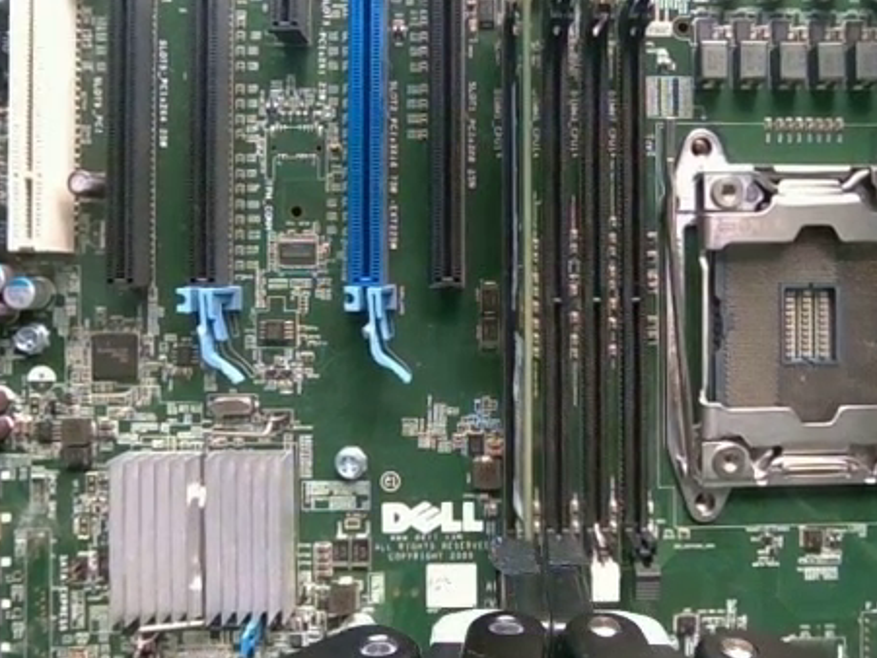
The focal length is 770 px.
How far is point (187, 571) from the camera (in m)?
0.19
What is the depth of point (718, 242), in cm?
19.8
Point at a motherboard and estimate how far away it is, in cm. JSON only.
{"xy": [329, 440], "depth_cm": 20.3}
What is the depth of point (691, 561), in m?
0.20
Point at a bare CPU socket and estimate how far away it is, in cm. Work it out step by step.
Pixel: (815, 314)
Edges: (816, 167), (819, 486)
Apparent size = sqrt((819 - 816)**2 + (486 - 167)**2) = 319 px
Real size ~ 8.5 cm
Distance = focal length * real size / apparent size = 770 * 8.5 / 319 = 20.5 cm
